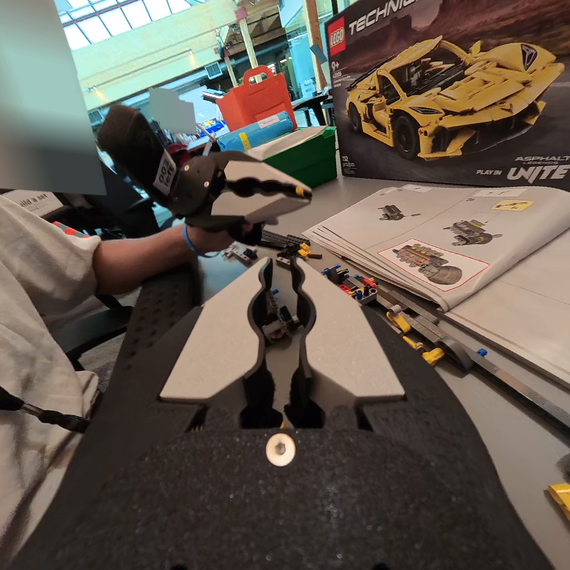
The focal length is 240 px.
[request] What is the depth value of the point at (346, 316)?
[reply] About 9 cm from the camera.
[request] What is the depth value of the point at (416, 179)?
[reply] About 43 cm from the camera.
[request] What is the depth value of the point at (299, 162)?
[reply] About 52 cm from the camera.
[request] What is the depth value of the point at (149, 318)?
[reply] About 32 cm from the camera.
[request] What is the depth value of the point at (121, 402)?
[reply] About 6 cm from the camera.
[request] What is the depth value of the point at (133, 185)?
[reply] About 302 cm from the camera.
